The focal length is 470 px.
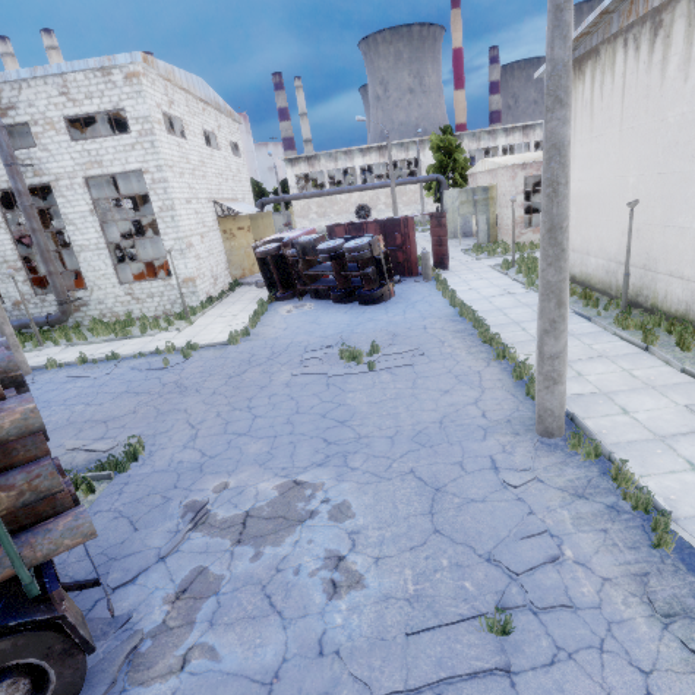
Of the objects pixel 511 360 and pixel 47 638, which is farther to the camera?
pixel 511 360

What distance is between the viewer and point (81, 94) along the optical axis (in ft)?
74.9

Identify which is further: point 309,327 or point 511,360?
point 309,327

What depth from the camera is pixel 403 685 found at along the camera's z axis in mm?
4224

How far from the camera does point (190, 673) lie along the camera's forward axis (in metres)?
4.77

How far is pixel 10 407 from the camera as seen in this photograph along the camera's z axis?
3.81 meters

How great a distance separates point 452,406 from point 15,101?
24.7m

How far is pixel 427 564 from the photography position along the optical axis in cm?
573

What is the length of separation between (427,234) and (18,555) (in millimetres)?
47417

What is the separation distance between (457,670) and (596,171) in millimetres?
17328

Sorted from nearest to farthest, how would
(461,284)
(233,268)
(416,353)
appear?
(416,353)
(461,284)
(233,268)

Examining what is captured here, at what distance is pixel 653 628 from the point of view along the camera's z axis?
4388mm

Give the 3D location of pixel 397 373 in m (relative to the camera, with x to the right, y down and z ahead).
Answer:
(1.35, 0.75, 12.36)

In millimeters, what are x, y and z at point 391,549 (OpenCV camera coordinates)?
(604, 2753, 6090)

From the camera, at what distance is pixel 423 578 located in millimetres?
5510

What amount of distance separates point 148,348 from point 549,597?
57.1 feet

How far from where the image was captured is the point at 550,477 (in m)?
7.06

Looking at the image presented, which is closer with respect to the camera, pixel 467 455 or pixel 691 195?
pixel 467 455

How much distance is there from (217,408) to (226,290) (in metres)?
18.3

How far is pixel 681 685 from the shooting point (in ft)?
12.5

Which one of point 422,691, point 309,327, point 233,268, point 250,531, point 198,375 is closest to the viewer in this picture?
point 422,691

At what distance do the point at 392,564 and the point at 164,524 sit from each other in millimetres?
3883

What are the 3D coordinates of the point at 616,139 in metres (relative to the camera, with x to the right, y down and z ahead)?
(8.63, -6.55, 15.24)
